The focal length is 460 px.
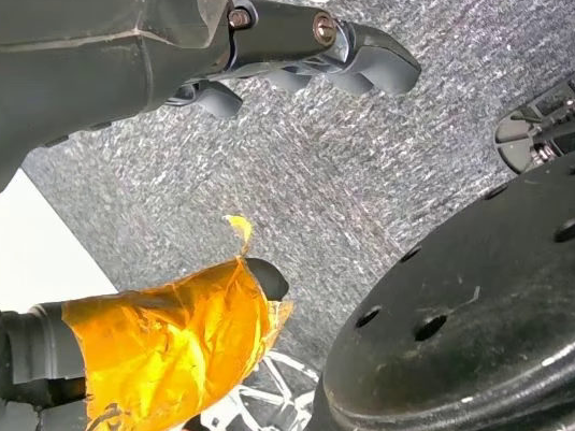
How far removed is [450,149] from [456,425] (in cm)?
62.7

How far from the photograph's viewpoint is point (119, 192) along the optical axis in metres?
1.179

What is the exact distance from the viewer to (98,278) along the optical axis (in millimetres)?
1485

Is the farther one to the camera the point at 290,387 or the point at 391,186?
the point at 290,387

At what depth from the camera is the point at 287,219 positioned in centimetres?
90.0

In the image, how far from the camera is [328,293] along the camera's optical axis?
937 millimetres

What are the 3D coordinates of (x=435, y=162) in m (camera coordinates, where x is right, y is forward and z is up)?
(0.219, 0.677, 0.078)

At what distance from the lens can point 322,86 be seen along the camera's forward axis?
0.715m

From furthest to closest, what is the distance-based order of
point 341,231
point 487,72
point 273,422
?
point 273,422 > point 341,231 > point 487,72

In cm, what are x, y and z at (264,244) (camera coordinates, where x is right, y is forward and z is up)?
(-4.7, 96.8, -6.0)

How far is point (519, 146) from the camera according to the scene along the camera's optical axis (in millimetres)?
579

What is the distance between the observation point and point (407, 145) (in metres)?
0.687

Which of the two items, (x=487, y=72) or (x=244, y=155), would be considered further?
(x=244, y=155)

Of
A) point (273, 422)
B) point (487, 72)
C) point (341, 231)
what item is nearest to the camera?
point (487, 72)

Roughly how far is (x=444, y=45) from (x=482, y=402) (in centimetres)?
59.8

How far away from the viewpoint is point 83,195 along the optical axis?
50.82 inches

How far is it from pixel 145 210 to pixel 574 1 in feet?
3.145

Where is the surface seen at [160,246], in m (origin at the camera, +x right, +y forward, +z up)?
(-0.322, 1.187, -0.079)

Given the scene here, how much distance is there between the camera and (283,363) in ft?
3.510

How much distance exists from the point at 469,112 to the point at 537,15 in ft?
0.457

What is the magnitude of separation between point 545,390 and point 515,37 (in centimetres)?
58.1

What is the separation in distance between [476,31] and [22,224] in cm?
139.3

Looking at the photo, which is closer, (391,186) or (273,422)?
(391,186)
